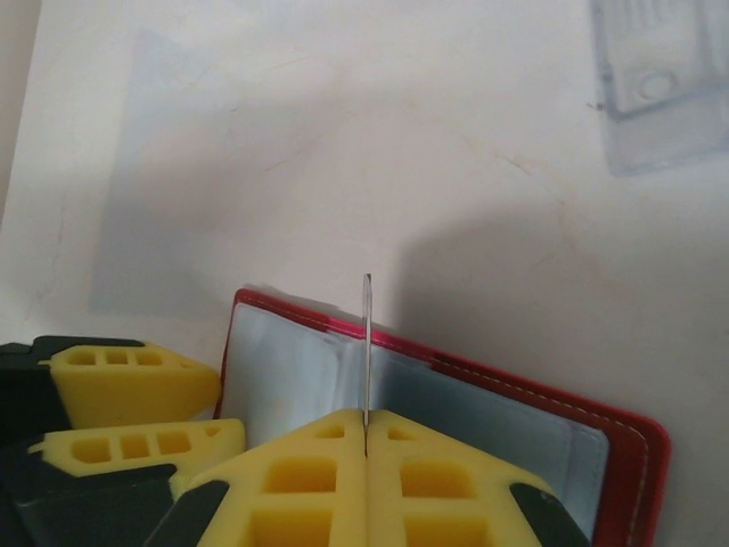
Q: Given the spot at x=664, y=530 and the spot at x=573, y=80, return the one closer to the camera. Return JSON.
A: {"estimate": "spot at x=664, y=530"}
Q: Given the open red card holder near x=632, y=455 and the spot at x=78, y=325, return the one closer to the camera. Return JSON.
A: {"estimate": "open red card holder near x=632, y=455"}
Q: Given the spot at x=461, y=92 and the spot at x=302, y=45, return the one closer to the camera. Return JSON.
A: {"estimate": "spot at x=461, y=92"}
Q: Given the spot at x=563, y=415 and the spot at x=358, y=207, return the one closer to the camera. Return JSON.
A: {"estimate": "spot at x=563, y=415"}
